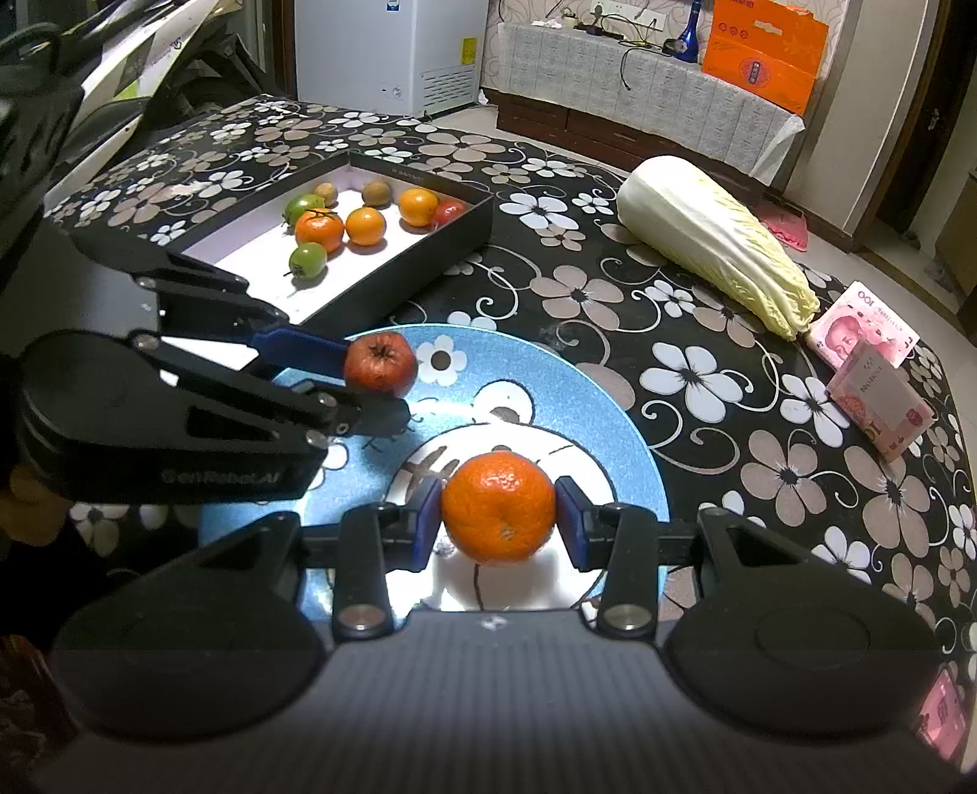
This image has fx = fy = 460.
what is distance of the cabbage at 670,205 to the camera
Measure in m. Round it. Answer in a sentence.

Along the camera's viewing axis, the cabbage at 670,205 is 0.34 metres out.

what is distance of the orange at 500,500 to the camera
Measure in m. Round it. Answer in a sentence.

Along the camera's viewing axis, the orange at 500,500 is 0.13 metres out.

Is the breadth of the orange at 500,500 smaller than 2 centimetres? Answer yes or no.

No.

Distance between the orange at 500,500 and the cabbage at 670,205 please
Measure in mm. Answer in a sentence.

The orange at 500,500 and the cabbage at 670,205 are 308 millimetres apart.

